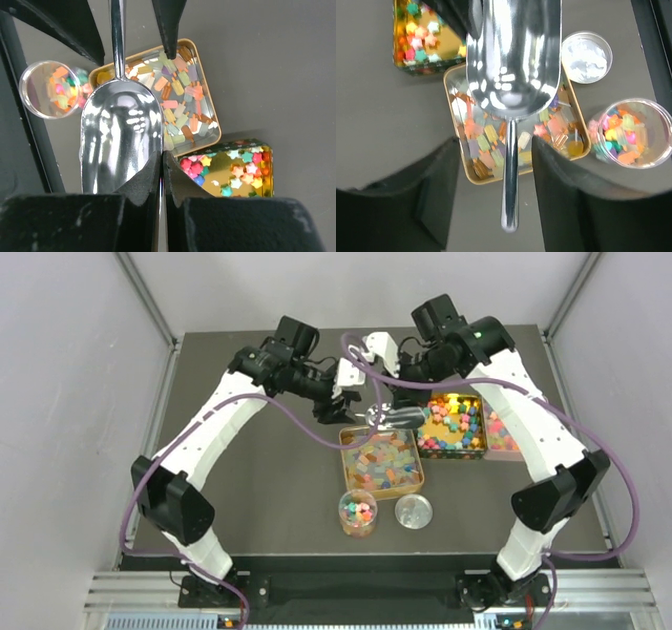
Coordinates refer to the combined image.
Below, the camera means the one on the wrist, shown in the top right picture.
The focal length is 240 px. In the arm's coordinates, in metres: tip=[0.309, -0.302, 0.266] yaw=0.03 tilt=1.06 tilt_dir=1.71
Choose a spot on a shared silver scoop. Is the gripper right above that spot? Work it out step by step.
Shared silver scoop: pixel (514, 43)
Spot straight below the gripper: (526, 147)
Offset right in the image: about 0.015 m (as if seen from straight overhead; perspective puts the point's pixel left of the landing spot)
Offset up in the image: about 0.061 m
Image right, in the arm's axes = (cos(yaw), sin(yaw)) = (cos(0.03), sin(0.03)) = (1.000, 0.030)
Image up, in the arm's axes = (-sin(yaw), cos(yaw)) = (-0.030, 1.000)
Move = offset right * image right + offset up * image up = 0.015 * (1.000, 0.030) + 0.061 * (-0.030, 1.000) = (0.013, 0.061) m
Target = tip + move = (0.309, -0.302) + (0.013, 0.061) = (0.322, -0.241) m
Distance to move = sqrt(0.013^2 + 0.061^2) = 0.062 m
Lined up (within 0.02 m)? 0.062 >= 0.02, so no
